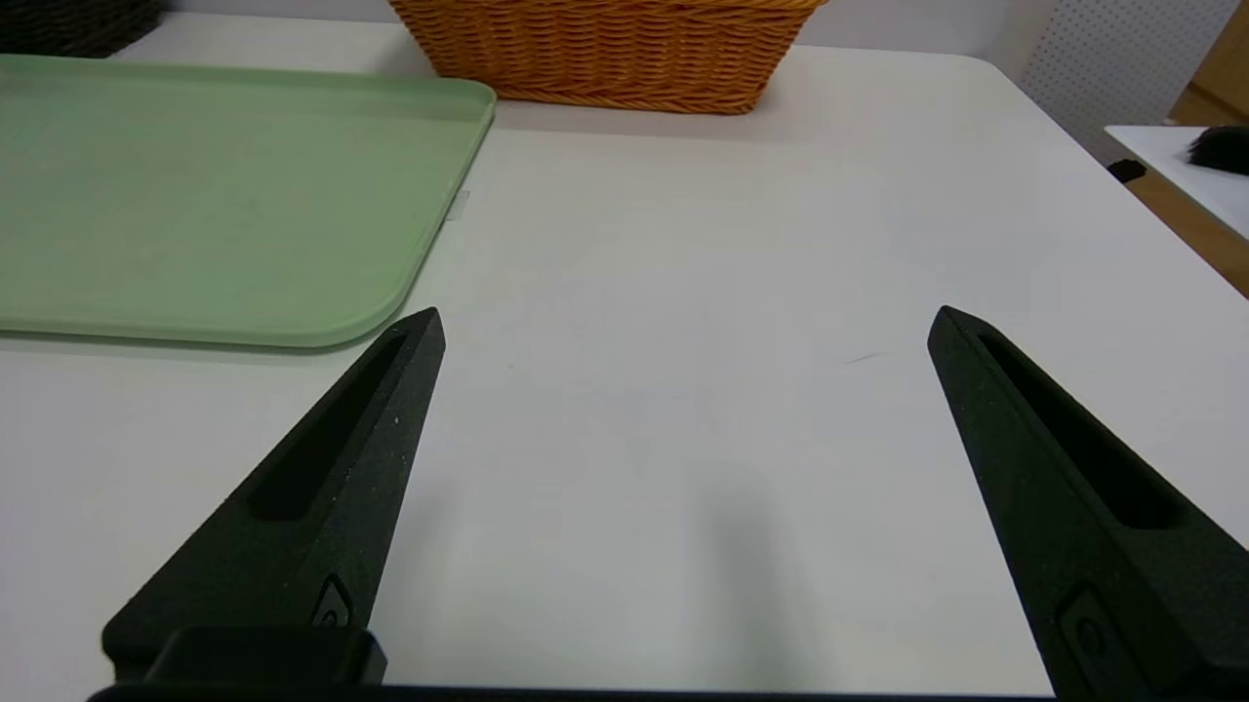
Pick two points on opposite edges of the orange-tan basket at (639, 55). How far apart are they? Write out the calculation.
Physical span ≈ 23.5 cm
Edge pixels: (428, 57), (783, 57)
Apparent span = 783 - 428 = 355 px
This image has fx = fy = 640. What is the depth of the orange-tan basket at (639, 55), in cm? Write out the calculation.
Depth = focal length · physical span / apparent span = 640 · 23.5 / 355 = 42.4 cm
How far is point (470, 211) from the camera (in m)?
0.325
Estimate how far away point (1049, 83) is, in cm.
131.9
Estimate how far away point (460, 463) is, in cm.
21.5
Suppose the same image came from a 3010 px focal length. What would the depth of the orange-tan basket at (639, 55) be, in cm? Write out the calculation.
Depth = focal length · physical span / apparent span = 3010 · 23.5 / 355 = 199.3 cm
